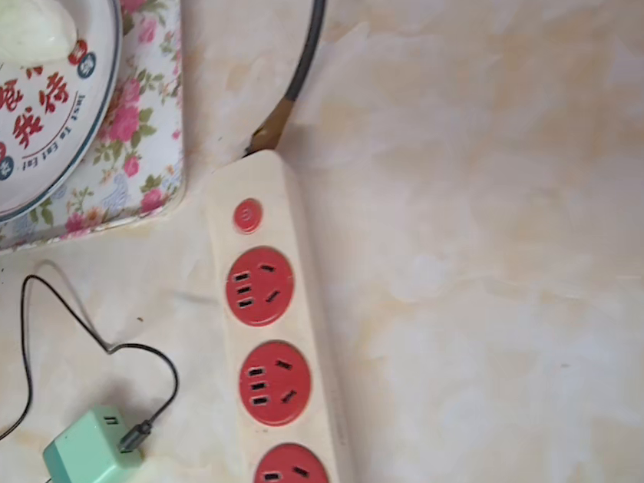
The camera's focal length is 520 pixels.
Give me the range from the camera to the surface at (535,138). (Unit: inches) Leave out the unit. -> 10.6
How far back from the lens is the surface at (390,170), in inches? Leave out the unit. -> 11.2
Tell me how far into the scene the surface at (585,343) sits, measured from the camera. (Unit: inches) Leave out the unit. -> 9.5
Range to the surface at (189,68), in inches? Leave out the unit. -> 13.5
Can you measure the surface at (535,138) to the surface at (630,115), in inches? Leave out the unit. -> 1.4
